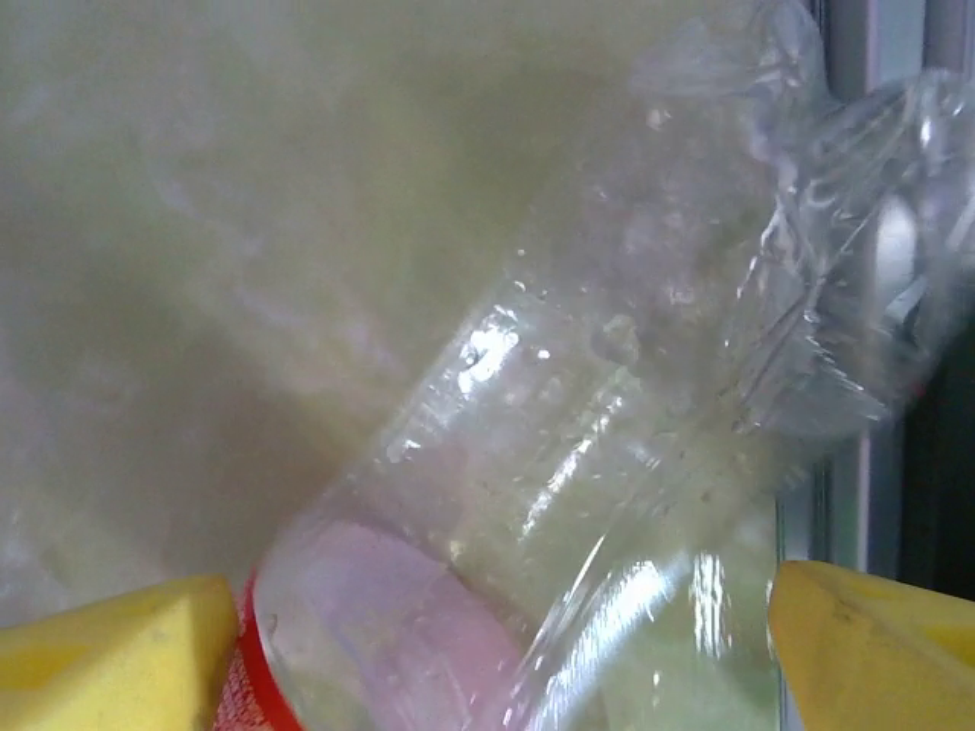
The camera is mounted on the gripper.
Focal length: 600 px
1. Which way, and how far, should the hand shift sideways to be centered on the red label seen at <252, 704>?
Left: 0.040 metres
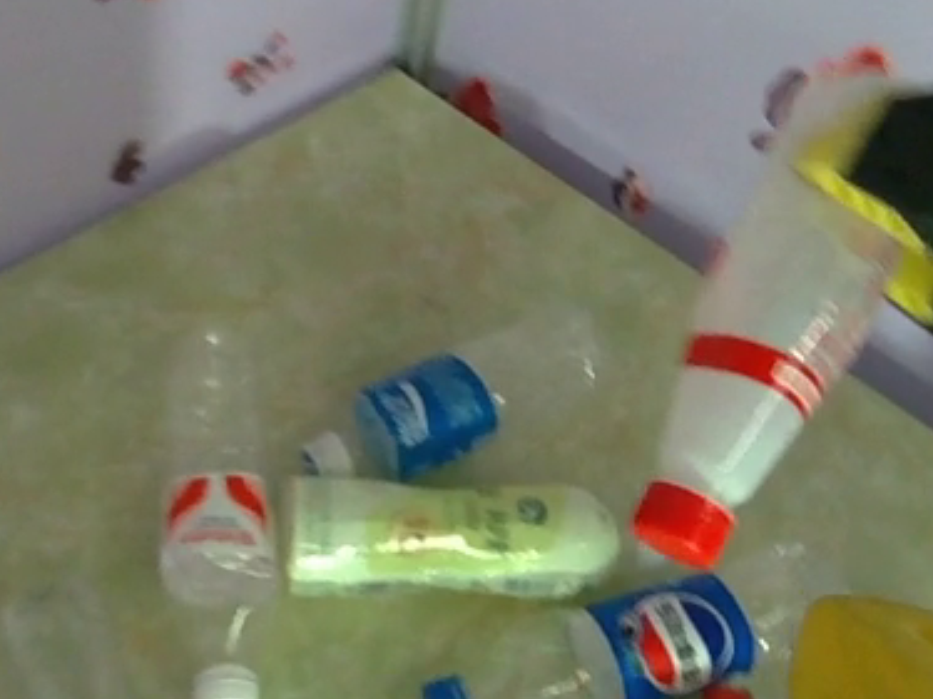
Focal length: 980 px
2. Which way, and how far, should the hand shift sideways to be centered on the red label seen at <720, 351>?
Right: 0.129 metres
